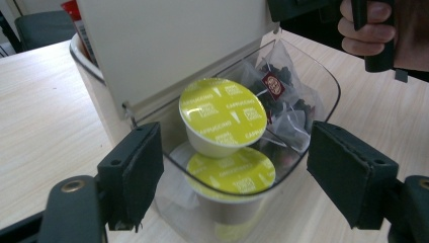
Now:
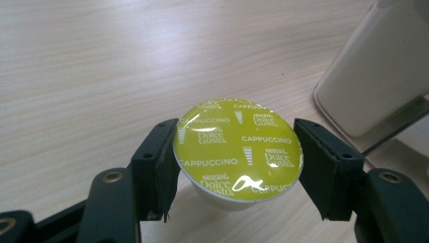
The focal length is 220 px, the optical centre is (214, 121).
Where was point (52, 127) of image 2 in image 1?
out of view
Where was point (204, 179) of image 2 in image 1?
moved
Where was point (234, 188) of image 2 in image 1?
moved
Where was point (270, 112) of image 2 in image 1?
moved
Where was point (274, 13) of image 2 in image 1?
hidden
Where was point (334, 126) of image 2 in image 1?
hidden
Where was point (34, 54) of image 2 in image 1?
out of view
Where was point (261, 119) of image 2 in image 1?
moved
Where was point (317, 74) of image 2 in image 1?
hidden
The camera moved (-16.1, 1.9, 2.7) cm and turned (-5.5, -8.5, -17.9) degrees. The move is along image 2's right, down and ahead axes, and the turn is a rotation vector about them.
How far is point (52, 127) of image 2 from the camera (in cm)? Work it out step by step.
In image 1: out of view, so can't triangulate
Depth ≈ 15.1 cm
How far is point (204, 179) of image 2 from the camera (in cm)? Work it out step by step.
In image 1: it moved, so can't triangulate
Depth ≈ 7.3 cm
